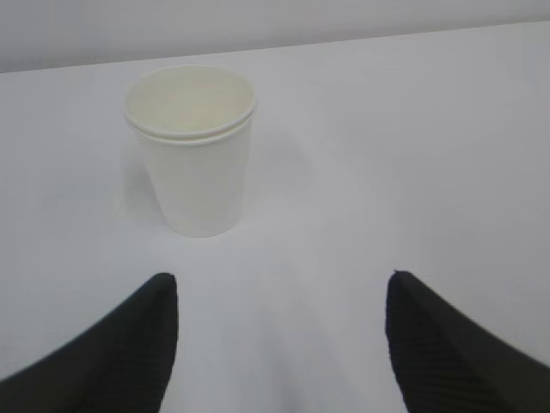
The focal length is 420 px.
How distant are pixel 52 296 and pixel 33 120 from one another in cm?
18.0

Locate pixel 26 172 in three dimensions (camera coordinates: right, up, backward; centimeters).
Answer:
(-17.3, 1.4, -29.6)

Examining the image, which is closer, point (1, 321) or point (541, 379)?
point (541, 379)

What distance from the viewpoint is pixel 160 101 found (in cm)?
23.7

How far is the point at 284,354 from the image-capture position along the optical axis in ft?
0.672

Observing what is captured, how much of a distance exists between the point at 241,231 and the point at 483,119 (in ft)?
0.804

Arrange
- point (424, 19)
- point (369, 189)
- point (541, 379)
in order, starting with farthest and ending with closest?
point (424, 19), point (369, 189), point (541, 379)

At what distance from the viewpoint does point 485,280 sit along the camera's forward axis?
0.242m

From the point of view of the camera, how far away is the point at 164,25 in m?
0.446

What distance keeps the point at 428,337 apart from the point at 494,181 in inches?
10.12

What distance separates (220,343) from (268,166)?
0.466ft

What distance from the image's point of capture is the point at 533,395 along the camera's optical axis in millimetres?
63

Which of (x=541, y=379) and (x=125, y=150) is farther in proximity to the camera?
(x=125, y=150)

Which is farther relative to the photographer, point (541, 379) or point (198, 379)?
point (198, 379)

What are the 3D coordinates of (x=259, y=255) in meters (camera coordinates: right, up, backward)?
(-0.010, -0.037, -0.251)

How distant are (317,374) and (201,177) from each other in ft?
0.369

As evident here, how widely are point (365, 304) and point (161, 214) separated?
0.138 m

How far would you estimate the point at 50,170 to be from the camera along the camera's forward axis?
11.77 inches

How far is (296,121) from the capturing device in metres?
0.358

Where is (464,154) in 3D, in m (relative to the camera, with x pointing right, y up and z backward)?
(0.147, 0.030, -0.331)

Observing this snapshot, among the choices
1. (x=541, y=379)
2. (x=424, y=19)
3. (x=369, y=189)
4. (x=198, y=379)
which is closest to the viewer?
(x=541, y=379)

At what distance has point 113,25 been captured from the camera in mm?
431

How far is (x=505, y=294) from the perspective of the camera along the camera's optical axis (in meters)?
0.235
